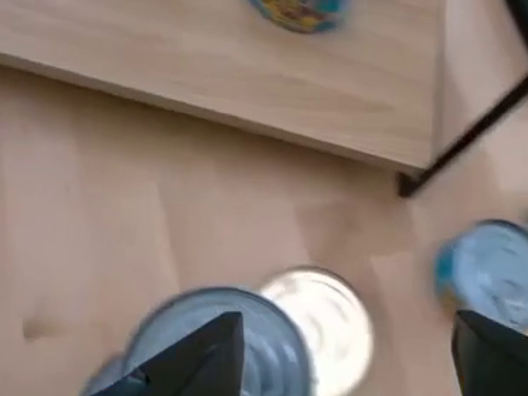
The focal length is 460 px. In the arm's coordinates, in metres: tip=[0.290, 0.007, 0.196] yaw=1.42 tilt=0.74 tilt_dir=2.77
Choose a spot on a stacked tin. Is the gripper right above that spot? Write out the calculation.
Stacked tin: pixel (273, 371)
Going straight down, the gripper lands at: (280, 375)
Offset right in the picture ≈ -0.002 m
Offset up in the picture ≈ 0.003 m
Picture right, in the arm's axes = (cos(yaw), sin(yaw)) = (cos(1.42), sin(1.42)) = (0.150, 0.989)
Picture up, in the arm's axes = (-sin(yaw), cos(yaw)) = (-0.989, 0.150)
Move = offset right × picture right + offset up × picture up = -0.002 × (0.150, 0.989) + 0.003 × (-0.989, 0.150) = (-0.003, -0.002) m
Goal = tip + move = (0.290, 0.007) + (-0.003, -0.002) = (0.287, 0.005) m
Length of the move = √((-0.003)² + (-0.002)²) = 0.004 m
Lined up (within 0.02 m)? 0.004 < 0.02, so yes
